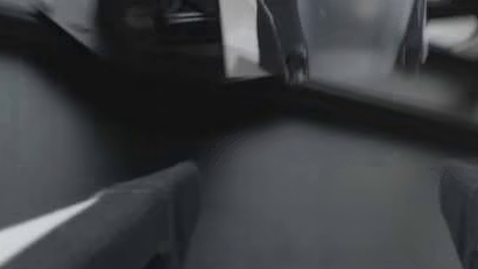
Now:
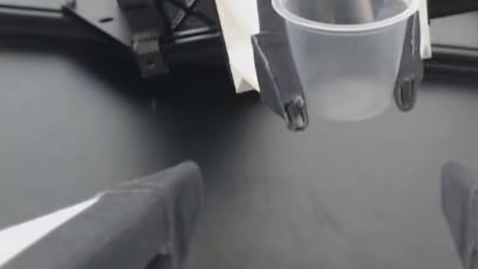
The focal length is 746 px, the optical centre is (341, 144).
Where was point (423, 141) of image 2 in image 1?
[388, 197]
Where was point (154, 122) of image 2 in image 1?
[117, 142]
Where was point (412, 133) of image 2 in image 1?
[377, 188]
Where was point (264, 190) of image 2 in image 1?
[226, 224]
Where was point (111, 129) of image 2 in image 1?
[72, 143]
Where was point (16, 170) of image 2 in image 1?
out of view
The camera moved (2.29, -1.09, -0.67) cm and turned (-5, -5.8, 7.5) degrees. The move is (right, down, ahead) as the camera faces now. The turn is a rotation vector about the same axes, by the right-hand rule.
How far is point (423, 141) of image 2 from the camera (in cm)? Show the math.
In image 1: (388, 197)
Lens distortion: small
With the camera's turn undone = (388, 197) rotated by (5, 5.8, -7.5) degrees = (467, 121)
Disparity in x = 467 - 423 = 44 px
Pixels from centre = 467 - 341 = 126 px
Depth = (focal length * move right - pixels from centre * move ahead) / disparity = (746 * 2.29 - 126 * (-0.67)) / 44 = (1708.34 - (-84.42)) / 44 = 1792.76 / 44 = 40.7 cm
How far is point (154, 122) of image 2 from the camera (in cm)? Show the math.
In image 1: (117, 142)
Lens distortion: small
With the camera's turn undone = (117, 142) rotated by (5, 5.8, -7.5) degrees = (194, 102)
Disparity in x = 194 - 154 = 40 px
Pixels from centre = 194 - 341 = -147 px
Depth = (focal length * move right - pixels from centre * move ahead) / disparity = (746 * 2.29 - (-147) * (-0.67)) / 40 = (1708.34 - 98.49) / 40 = 1609.85 / 40 = 40.2 cm
